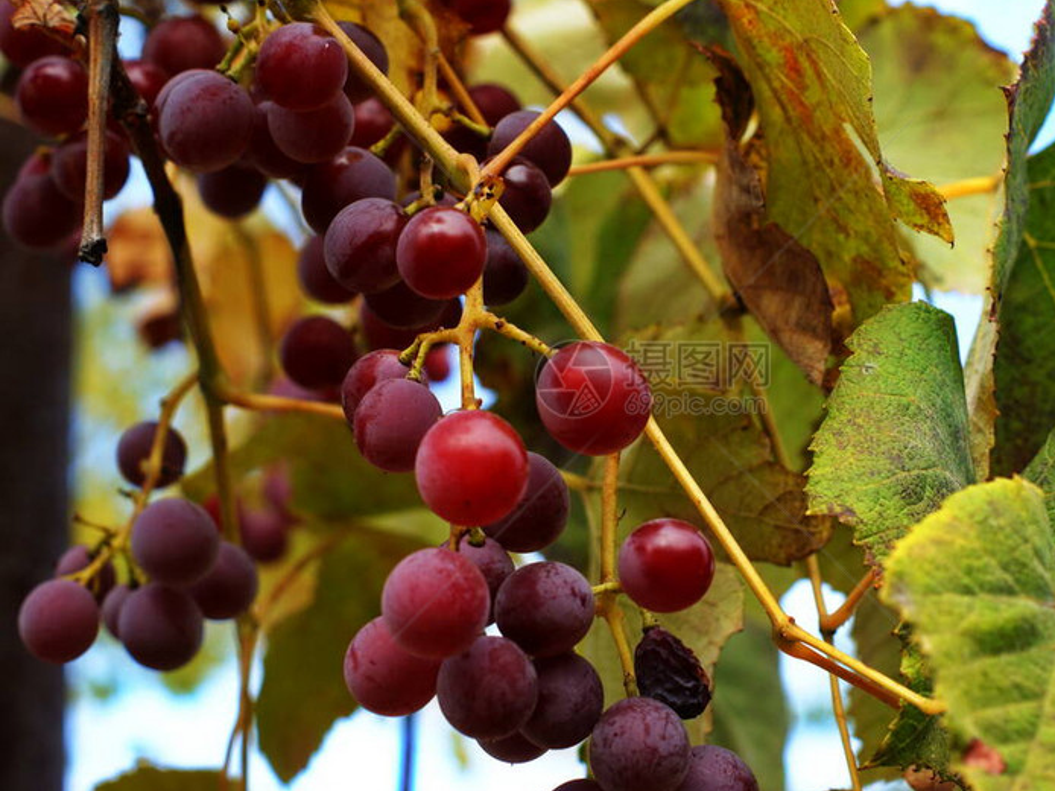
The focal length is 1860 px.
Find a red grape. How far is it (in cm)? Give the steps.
Location: (472, 467)
Edges: (464, 525), (479, 411)
Apparent span = √((479 − 464)² + (525 − 411)²) = 115 px
True span ≈ 1.6 cm
Distance from the camera = focal length × true span / apparent span = 1860 × 1.6 / 115 = 25.9 cm
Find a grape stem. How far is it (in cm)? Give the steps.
Location: (610, 572)
Edges: (604, 460), (631, 697)
Apparent span = √((631 − 604)² + (697 − 460)²) = 239 px
True span ≈ 3.7 cm
Distance from the camera = focal length × true span / apparent span = 1860 × 3.7 / 239 = 28.8 cm
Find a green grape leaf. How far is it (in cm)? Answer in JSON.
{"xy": [1016, 190], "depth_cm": 33.3}
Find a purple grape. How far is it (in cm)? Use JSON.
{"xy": [639, 750], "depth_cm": 26.9}
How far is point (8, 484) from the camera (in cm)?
49.3
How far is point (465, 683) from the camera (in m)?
0.26
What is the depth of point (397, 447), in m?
0.27
